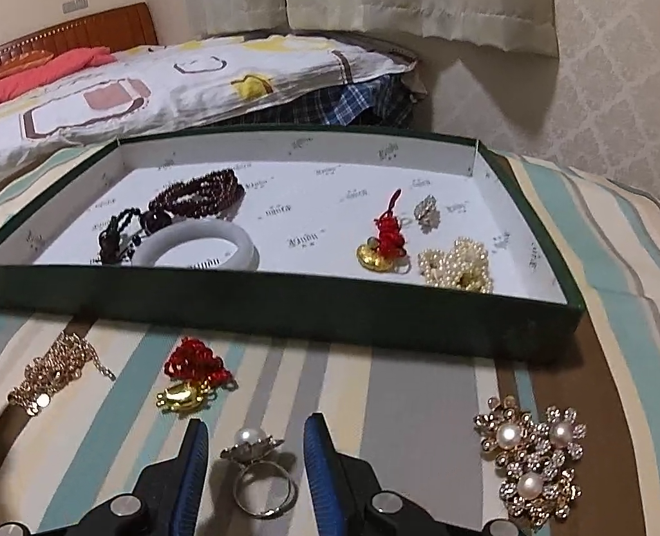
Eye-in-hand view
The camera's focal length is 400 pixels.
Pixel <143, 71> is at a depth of 773 millimeters.
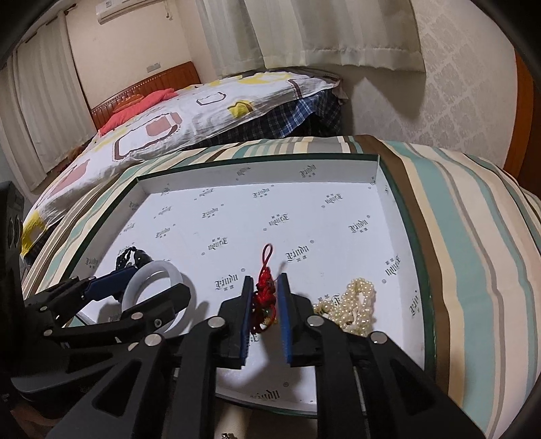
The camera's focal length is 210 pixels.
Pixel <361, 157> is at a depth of 185 millimeters.
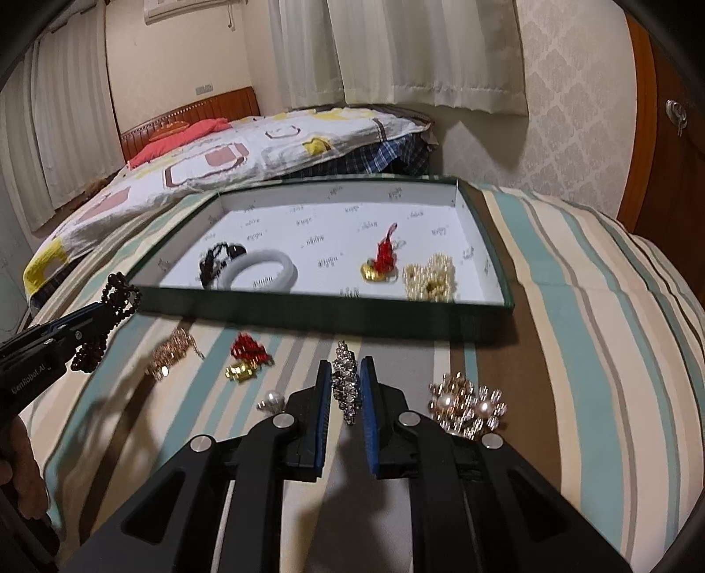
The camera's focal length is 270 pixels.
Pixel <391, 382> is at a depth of 147 millimeters.
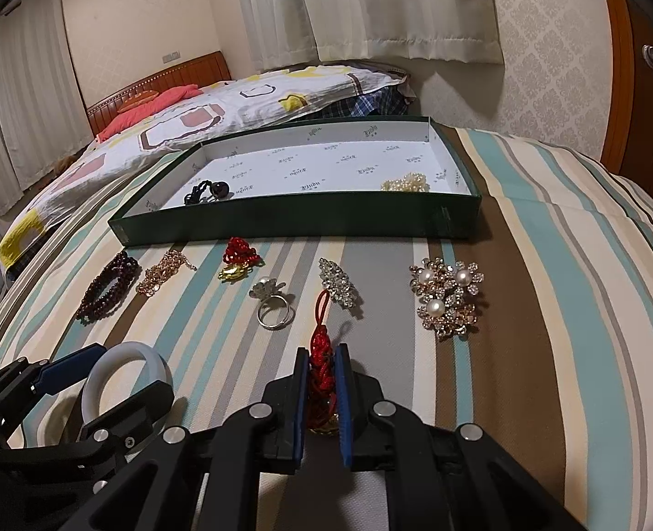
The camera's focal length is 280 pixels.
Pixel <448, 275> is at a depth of 140 millimeters.
